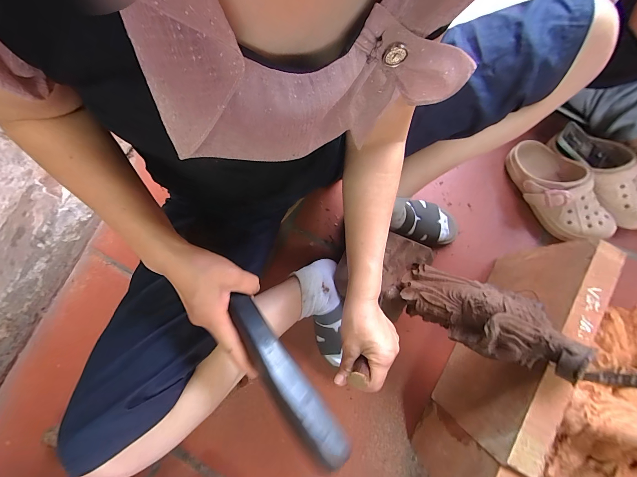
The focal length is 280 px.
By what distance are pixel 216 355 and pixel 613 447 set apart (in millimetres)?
543

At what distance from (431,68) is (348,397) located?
57.4 centimetres

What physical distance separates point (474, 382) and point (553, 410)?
0.135 metres

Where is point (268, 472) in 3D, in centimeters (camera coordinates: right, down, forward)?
(-9.9, 45.9, 55.5)

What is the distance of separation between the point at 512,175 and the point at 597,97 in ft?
0.748

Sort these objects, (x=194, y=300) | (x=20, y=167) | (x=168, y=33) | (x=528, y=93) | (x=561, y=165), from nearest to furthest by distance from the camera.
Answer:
(x=168, y=33) < (x=194, y=300) < (x=528, y=93) < (x=561, y=165) < (x=20, y=167)

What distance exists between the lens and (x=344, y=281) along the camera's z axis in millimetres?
527

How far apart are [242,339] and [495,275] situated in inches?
19.92

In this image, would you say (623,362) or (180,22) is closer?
(180,22)

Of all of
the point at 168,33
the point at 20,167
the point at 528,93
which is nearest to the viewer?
the point at 168,33

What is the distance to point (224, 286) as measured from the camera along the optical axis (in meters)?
0.301

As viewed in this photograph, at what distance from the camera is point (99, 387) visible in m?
0.298

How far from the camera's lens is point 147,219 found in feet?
0.934

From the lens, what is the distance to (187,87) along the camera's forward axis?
14.4cm

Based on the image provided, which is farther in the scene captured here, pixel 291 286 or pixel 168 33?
pixel 291 286

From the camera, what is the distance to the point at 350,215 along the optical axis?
372 millimetres

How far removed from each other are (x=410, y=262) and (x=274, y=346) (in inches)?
11.90

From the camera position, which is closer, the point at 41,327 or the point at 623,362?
the point at 623,362

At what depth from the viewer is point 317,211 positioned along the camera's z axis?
67.4 centimetres

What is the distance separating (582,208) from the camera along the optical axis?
1.868 ft

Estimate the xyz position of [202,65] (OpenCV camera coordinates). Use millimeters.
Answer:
(-58, -86, 142)

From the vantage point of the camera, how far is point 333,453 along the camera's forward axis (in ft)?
0.827

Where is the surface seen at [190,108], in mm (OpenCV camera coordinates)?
(-68, -69, 151)
